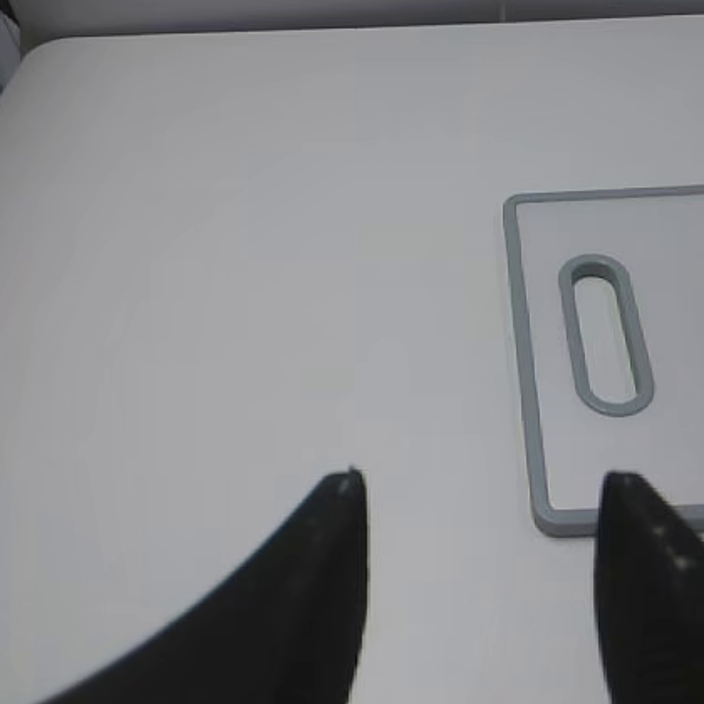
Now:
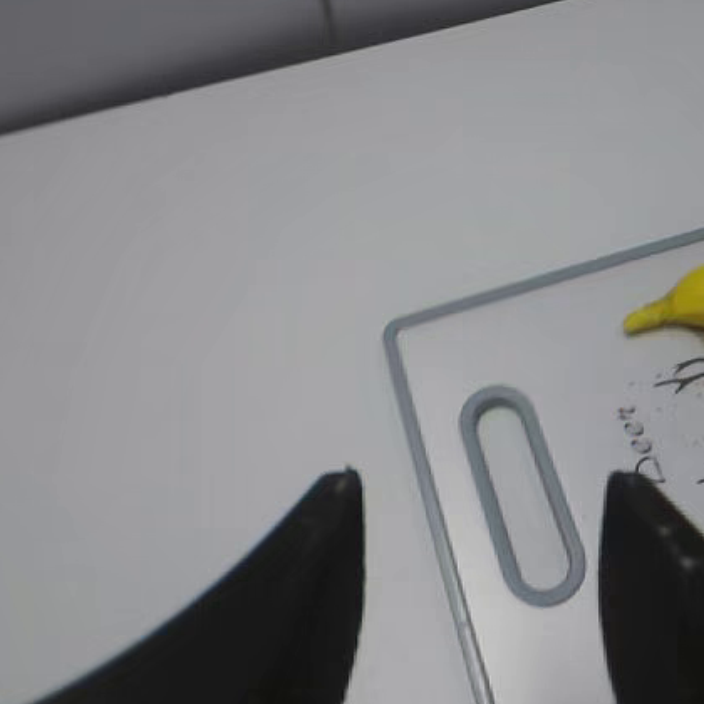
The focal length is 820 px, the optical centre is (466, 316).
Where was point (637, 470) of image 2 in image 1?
out of view
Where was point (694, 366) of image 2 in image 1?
out of view
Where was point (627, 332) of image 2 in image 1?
out of view
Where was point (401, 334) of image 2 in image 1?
[520, 205]
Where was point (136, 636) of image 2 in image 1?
[236, 368]
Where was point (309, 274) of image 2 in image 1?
[451, 155]
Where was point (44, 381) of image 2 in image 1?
[210, 184]
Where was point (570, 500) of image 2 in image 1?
[648, 345]
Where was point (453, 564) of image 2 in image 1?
[529, 372]
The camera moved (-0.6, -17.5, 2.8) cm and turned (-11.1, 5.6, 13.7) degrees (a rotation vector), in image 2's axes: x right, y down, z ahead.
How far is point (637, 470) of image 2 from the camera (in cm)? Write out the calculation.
In image 1: out of view, so can't triangulate
Depth ~ 40.8 cm
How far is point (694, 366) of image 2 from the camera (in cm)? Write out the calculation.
In image 1: out of view, so can't triangulate
Depth ~ 43.3 cm
